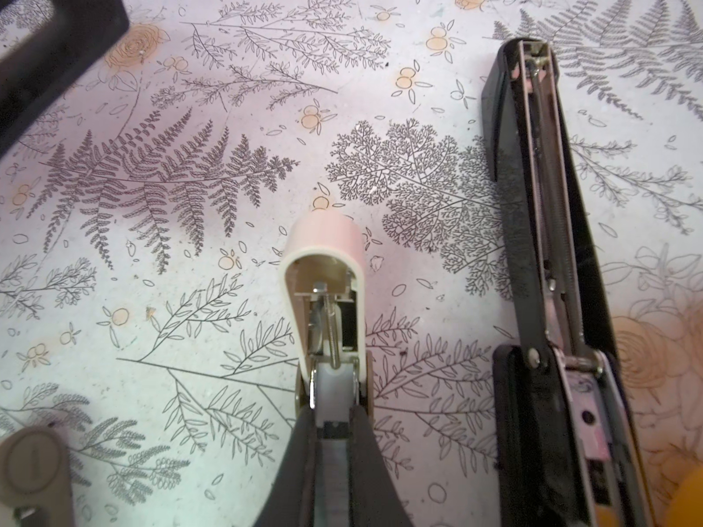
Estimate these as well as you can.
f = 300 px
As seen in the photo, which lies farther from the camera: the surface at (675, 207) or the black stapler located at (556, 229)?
the surface at (675, 207)
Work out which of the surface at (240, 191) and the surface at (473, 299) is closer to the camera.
the surface at (473, 299)
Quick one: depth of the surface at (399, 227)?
14.8 centimetres
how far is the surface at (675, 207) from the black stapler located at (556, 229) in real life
8.1 centimetres
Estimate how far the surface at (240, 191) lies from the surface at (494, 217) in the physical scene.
13.1 centimetres
